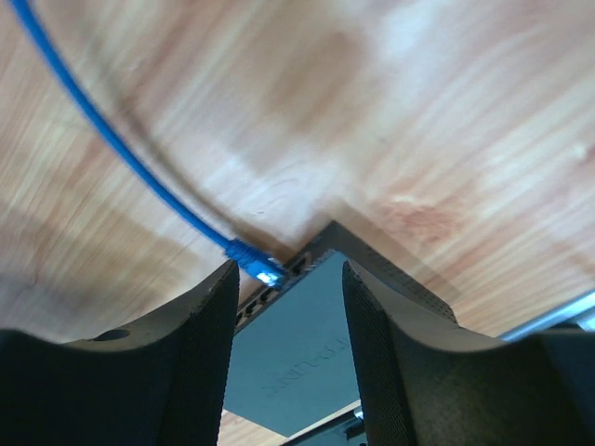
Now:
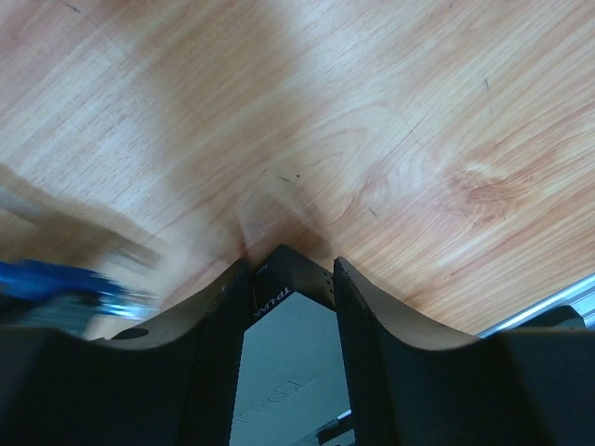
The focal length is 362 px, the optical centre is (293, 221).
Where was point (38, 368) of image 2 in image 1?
on the gripper
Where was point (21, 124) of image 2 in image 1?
[102, 192]
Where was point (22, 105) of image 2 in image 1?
[102, 183]
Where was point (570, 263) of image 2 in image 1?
[551, 280]
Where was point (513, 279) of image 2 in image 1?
[490, 293]
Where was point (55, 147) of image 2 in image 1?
[119, 203]
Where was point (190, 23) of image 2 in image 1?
[174, 132]
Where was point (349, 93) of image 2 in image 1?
[279, 157]
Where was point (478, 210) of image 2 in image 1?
[420, 232]
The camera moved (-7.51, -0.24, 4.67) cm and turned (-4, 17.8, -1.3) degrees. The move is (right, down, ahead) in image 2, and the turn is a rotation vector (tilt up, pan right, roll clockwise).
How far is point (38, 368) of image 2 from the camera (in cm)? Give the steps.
Match in image 1: it moves with the camera, so can't triangulate
Depth by eye ≈ 3.2 cm
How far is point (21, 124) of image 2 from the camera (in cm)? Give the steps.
Match in image 1: (102, 192)
Lens distortion: small
Corrected for the turn = (102, 192) rotated by (4, -17.8, 1.3) degrees = (-79, 148)
Parallax in x = -79 - 21 = -100 px
Pixels from centre = -79 - 293 = -372 px
Depth = (focal length * move right - pixels from centre * move ahead) / parallax = (362 * (-7.51) - (-372) * 4.67) / (-100) = (-2718.62 - (-1737.24)) / (-100) = -981.38 / (-100) = 9.8 cm
